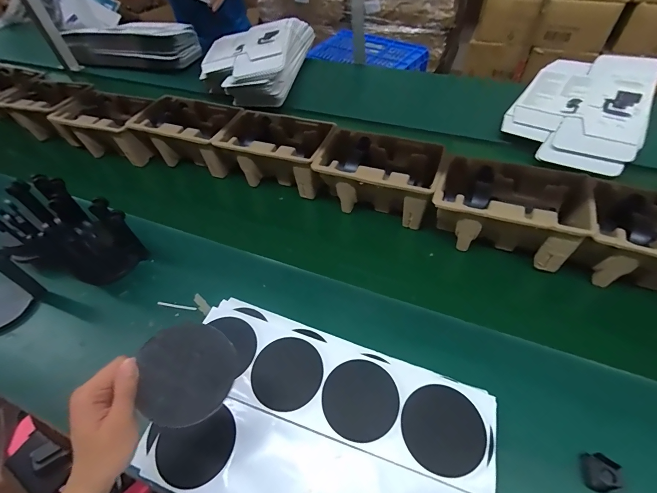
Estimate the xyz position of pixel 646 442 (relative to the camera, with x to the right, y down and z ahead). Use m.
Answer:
(0.396, 0.244, 0.410)

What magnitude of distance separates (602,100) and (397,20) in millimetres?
1218

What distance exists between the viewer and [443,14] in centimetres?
159.5

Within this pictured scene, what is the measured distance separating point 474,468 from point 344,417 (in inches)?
5.91

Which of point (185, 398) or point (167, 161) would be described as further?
point (167, 161)

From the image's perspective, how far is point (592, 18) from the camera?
131.7cm

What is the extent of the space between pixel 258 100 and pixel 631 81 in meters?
0.992

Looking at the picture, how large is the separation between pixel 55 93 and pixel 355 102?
794mm

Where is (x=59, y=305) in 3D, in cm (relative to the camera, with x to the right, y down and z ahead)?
(-46.0, 10.1, 56.2)

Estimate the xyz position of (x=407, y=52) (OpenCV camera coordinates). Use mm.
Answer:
(333, -820, 1389)

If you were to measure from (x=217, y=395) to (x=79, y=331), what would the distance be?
1.231 ft

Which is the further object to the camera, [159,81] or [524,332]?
[159,81]

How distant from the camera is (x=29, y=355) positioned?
1.721ft

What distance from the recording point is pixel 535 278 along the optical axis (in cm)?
56.5

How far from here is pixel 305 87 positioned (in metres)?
1.034

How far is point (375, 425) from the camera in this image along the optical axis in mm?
394

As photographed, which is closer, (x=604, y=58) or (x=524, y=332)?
(x=524, y=332)

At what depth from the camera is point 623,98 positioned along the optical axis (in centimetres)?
80.4

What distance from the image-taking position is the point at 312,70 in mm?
1116

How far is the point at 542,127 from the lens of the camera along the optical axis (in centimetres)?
78.0

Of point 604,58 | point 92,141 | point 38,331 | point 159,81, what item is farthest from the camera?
point 159,81

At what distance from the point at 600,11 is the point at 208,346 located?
6.050ft

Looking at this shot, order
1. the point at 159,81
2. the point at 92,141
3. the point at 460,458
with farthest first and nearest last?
the point at 159,81 → the point at 92,141 → the point at 460,458
